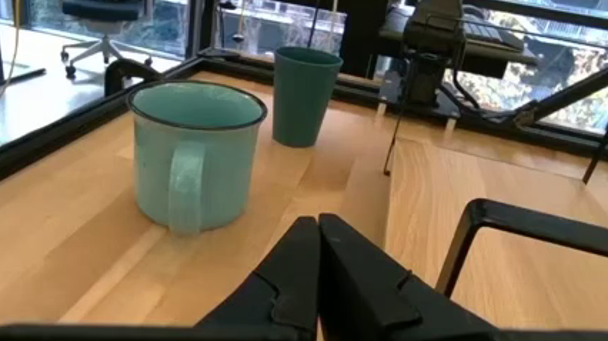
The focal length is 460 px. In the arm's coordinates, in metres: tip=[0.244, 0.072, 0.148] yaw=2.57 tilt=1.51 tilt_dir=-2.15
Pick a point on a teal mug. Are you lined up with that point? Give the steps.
Teal mug: at (216, 143)
Where the gripper would land if it went straight down: below the picture
Gap right in the picture ≈ -0.044 m
Gap up in the picture ≈ 0.222 m
Picture right, in the arm's axes = (cos(yaw), sin(yaw)) = (cos(2.57), sin(2.57)) = (-0.841, 0.541)
Picture up, in the arm's axes = (-sin(yaw), cos(yaw)) = (-0.541, -0.841)
Move = gap right * picture right + gap up * picture up = -0.044 * (-0.841, 0.541) + 0.222 * (-0.541, -0.841) = (-0.083, -0.211) m
Goal = tip + move = (0.244, 0.072) + (-0.083, -0.211) = (0.161, -0.139) m
Distance to move = sqrt((-0.083)^2 + (-0.211)^2) = 0.227 m
Lined up (within 0.02 m)? 0.227 >= 0.02, so no
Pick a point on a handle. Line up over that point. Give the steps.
Handle: at (187, 167)
Where the gripper would land if it went straight down: below the picture
Gap right in the picture ≈ -0.061 m
Gap up in the picture ≈ 0.202 m
Picture right, in the arm's axes = (cos(yaw), sin(yaw)) = (cos(2.57), sin(2.57)) = (-0.841, 0.541)
Picture up, in the arm's axes = (-sin(yaw), cos(yaw)) = (-0.541, -0.841)
Move = gap right * picture right + gap up * picture up = -0.061 * (-0.841, 0.541) + 0.202 * (-0.541, -0.841) = (-0.058, -0.203) m
Goal = tip + move = (0.244, 0.072) + (-0.058, -0.203) = (0.186, -0.131) m
Distance to move = sqrt((-0.058)^2 + (-0.203)^2) = 0.211 m
Lined up before the move (within 0.02 m)? 0.211 >= 0.02, so no
